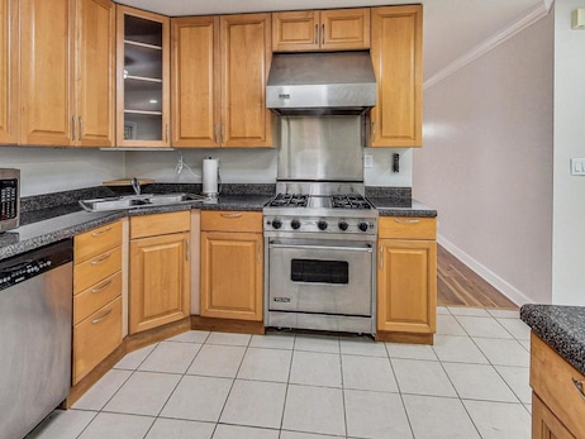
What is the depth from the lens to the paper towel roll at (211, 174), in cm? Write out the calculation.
Opposite edges: (210, 157), (210, 196)
Real size across the view ≈ 32.5 cm
Size in the image = 196 - 157 = 39 px
Focal length ≈ 370 px
Depth = focal length × real size / size in the image = 370 × 32.5 / 39 = 308.3 cm
